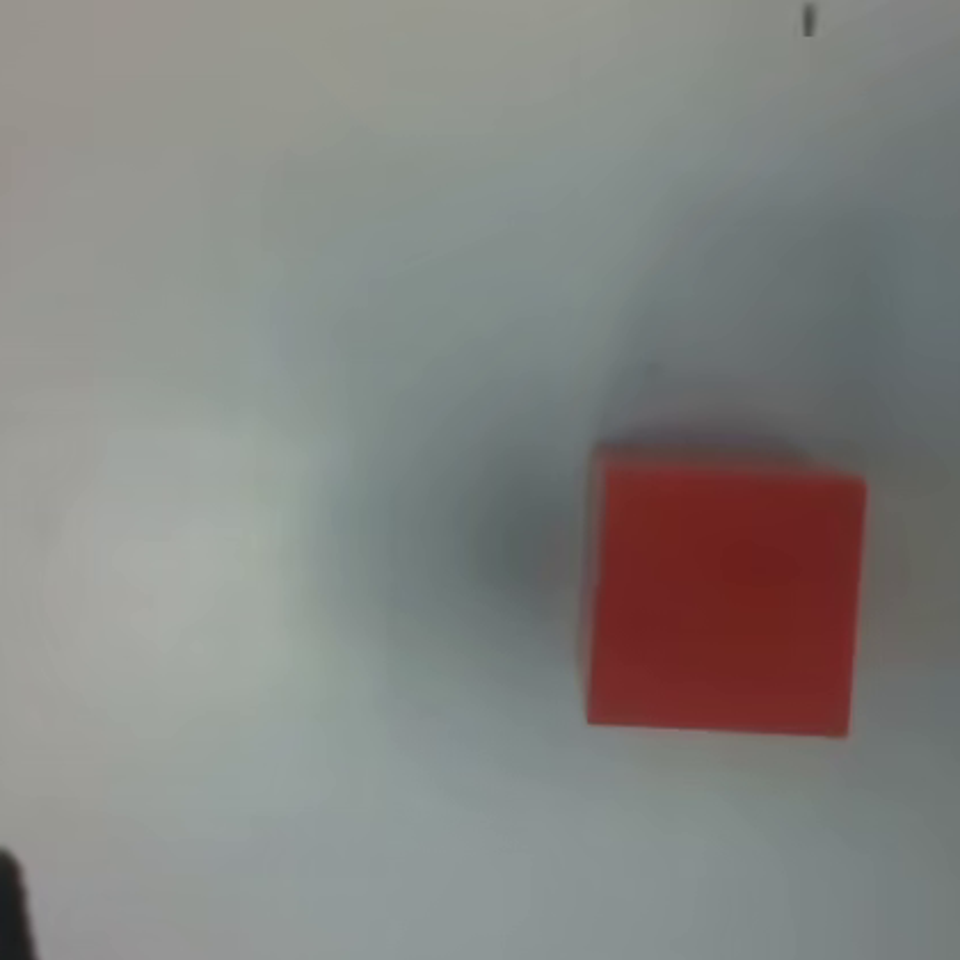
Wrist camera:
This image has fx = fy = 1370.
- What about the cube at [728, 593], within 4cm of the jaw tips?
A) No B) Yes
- A) No
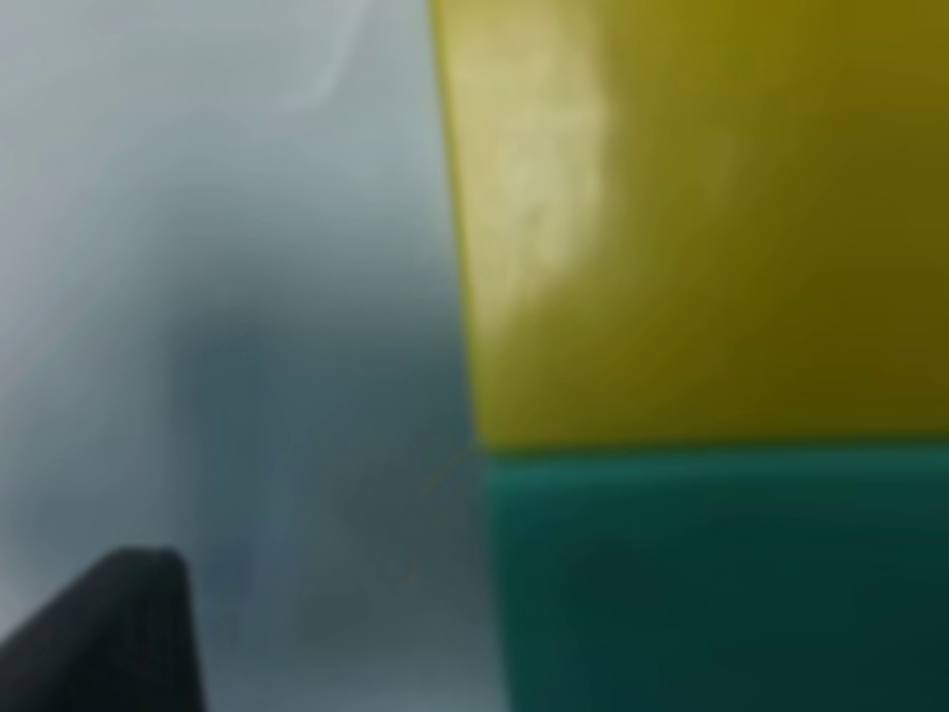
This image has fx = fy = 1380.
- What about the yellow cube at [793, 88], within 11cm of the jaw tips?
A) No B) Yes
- B) Yes
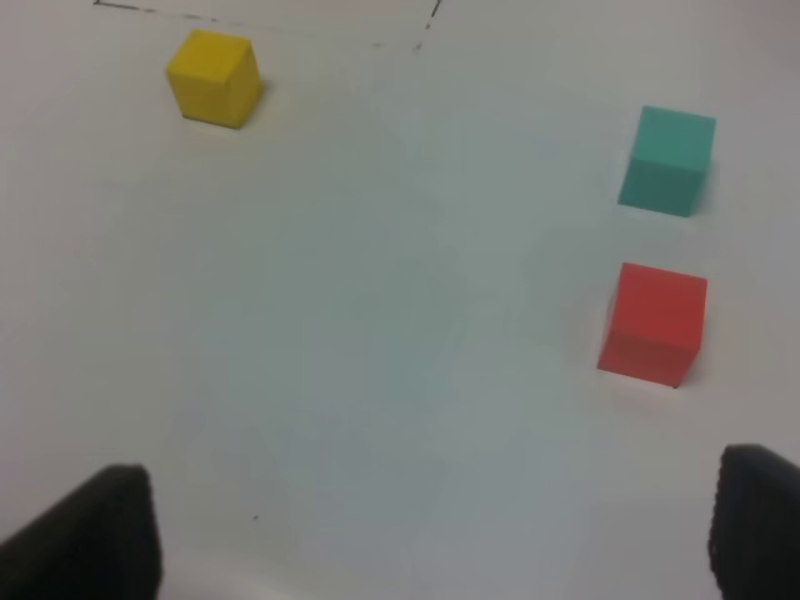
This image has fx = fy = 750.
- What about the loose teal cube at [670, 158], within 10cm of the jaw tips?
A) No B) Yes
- A) No
